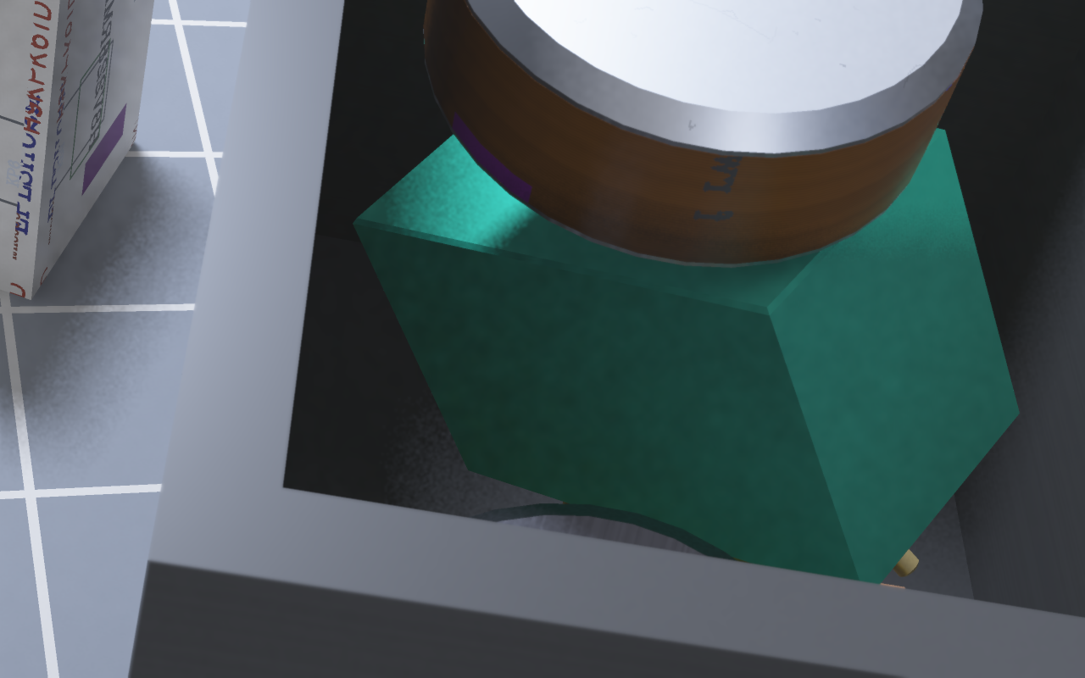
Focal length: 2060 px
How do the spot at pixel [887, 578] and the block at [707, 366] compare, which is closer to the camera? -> The block at [707, 366].
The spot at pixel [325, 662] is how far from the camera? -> Approx. 17.4 cm.
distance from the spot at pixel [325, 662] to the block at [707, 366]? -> Approx. 17.2 cm.
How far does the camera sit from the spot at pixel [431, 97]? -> Approx. 49.4 cm.
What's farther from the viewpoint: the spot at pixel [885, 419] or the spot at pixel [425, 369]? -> The spot at pixel [425, 369].
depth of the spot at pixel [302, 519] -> Approx. 17.2 cm.
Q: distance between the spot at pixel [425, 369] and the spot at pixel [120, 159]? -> Approx. 15.9 cm.
